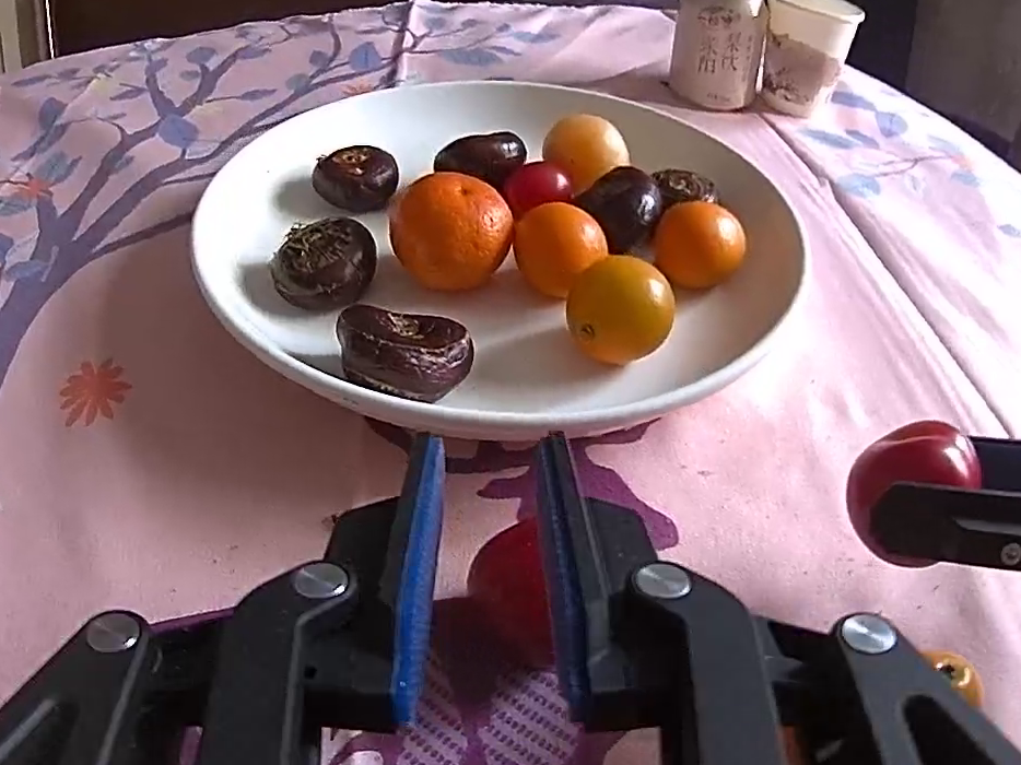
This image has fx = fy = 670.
Width across the orange fruit at x=450, y=227, please.
Answer: 4.6 cm
Need the farther of the white plate and the small red tomato at x=505, y=583 from the camera.
Answer: The white plate
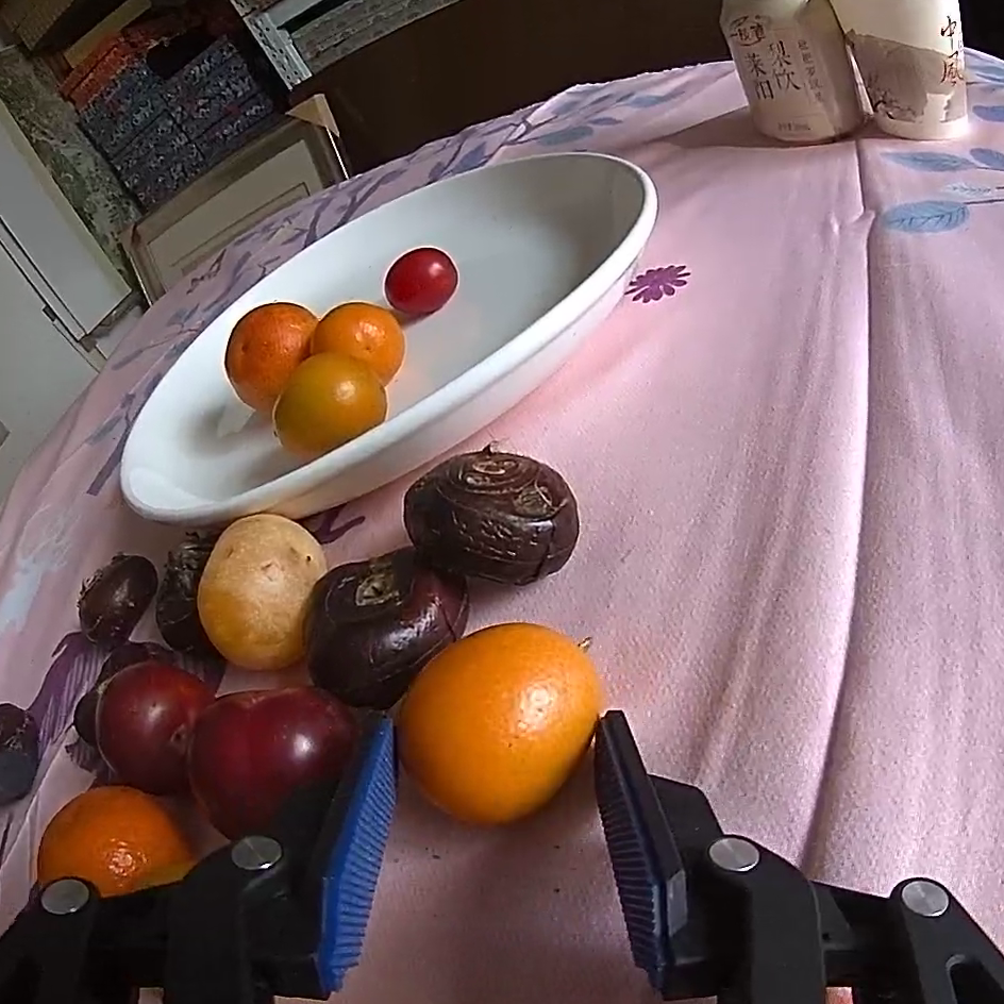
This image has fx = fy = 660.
Need the farther of the orange fruit at x=496, y=721 and the yellowish fruit at x=266, y=563 from the camera.
Answer: The yellowish fruit
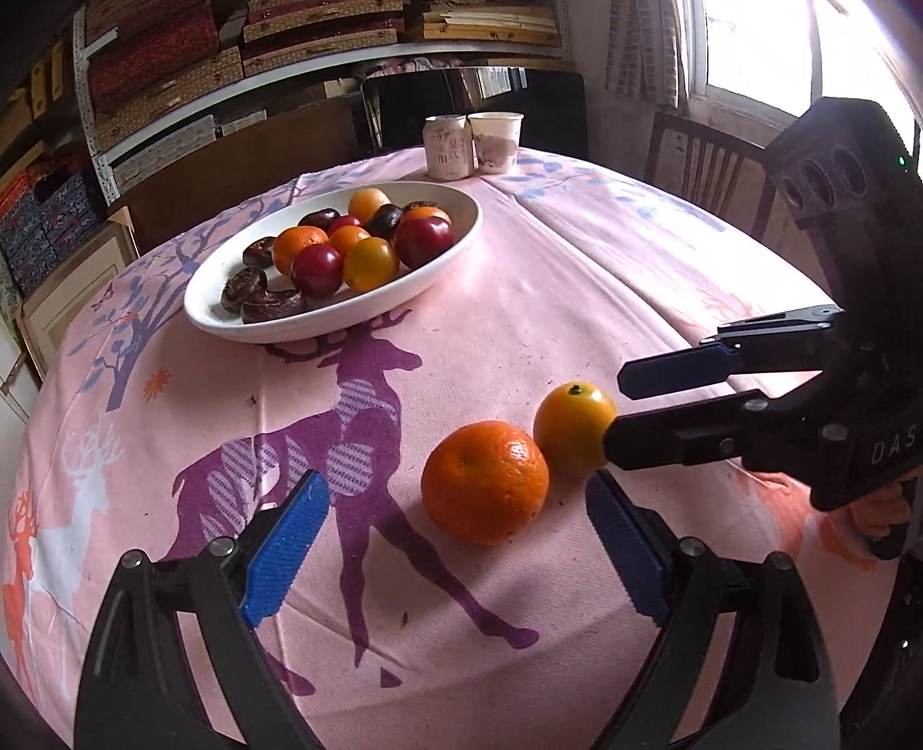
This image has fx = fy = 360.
Need the farther of the small red tomato at x=318, y=264 and the orange fruit at x=485, y=477 from the camera.
Answer: The small red tomato
